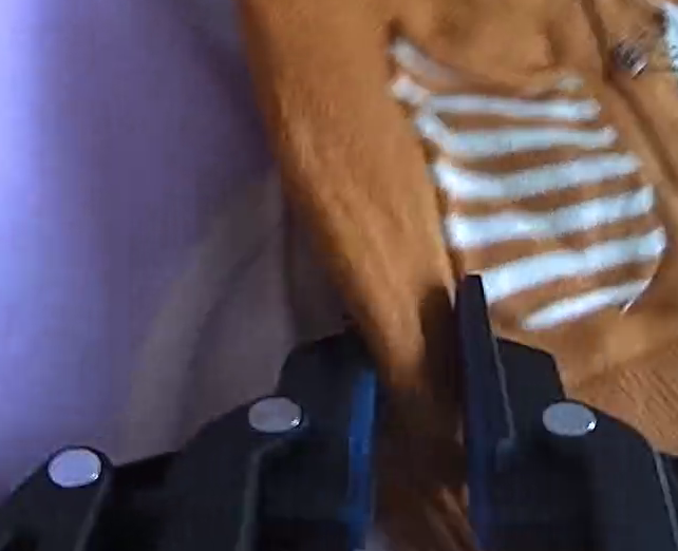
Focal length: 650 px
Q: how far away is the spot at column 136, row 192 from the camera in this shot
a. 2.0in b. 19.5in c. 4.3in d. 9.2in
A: c. 4.3in
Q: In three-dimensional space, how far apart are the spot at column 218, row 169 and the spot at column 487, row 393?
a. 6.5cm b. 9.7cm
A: a. 6.5cm
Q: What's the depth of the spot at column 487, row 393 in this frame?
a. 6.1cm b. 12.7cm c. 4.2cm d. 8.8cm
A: d. 8.8cm
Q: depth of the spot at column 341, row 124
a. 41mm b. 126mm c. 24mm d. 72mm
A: b. 126mm
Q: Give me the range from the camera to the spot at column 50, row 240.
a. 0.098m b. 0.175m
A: a. 0.098m
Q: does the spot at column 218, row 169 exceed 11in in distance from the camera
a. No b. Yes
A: a. No
